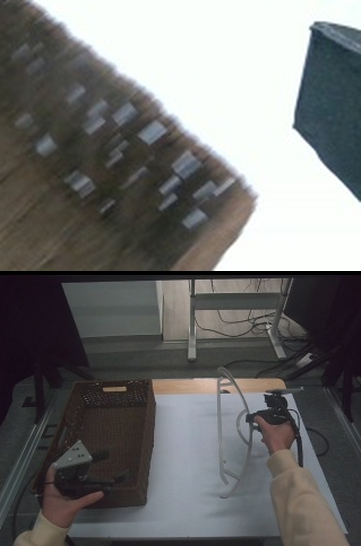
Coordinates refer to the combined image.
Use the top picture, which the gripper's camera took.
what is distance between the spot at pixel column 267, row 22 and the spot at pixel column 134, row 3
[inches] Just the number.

4.4

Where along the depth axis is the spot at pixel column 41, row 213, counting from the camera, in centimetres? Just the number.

25.6

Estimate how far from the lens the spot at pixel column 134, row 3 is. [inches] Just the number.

14.4

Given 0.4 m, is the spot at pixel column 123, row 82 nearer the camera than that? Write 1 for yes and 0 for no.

1

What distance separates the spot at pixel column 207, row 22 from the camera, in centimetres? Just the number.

37.5

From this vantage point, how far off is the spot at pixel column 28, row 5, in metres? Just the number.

0.182

